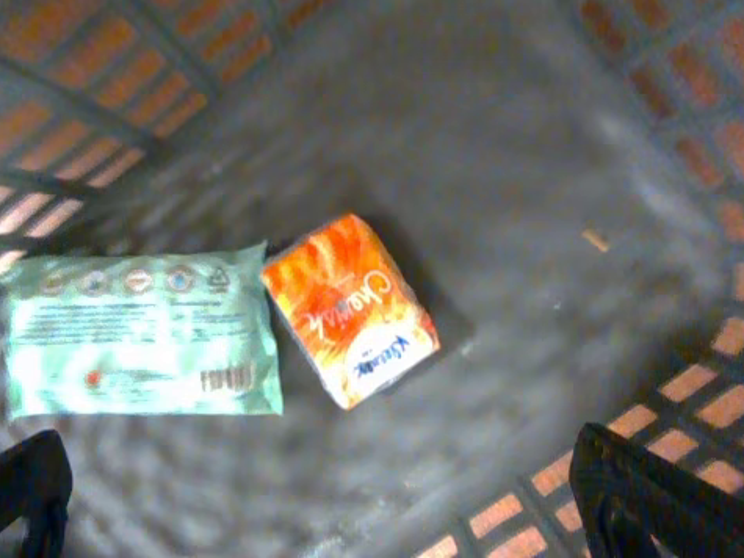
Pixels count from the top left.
[request] How far forward along the tool axis does the pale green wipes pack sit relative to the gripper's fingertips? Answer in a sentence.
[reply] Along the tool axis, the pale green wipes pack sits beyond the tool tip by 4.6 in.
[request] Tell me how much farther the gripper must advance to line up with the orange packet. Answer in a sentence.
[reply] In the gripper's forward direction, the gap from the tips to the orange packet measures 4.9 in.
[request] does the gripper's pointing line pass within 0.7 in of the orange packet
Answer yes or no.
[reply] No.
[request] Relative to my fingertips, how far to the side is the pale green wipes pack? Answer in a sentence.
[reply] Compared with the fingertips, the pale green wipes pack sits off to the side by 3.1 in to the left.
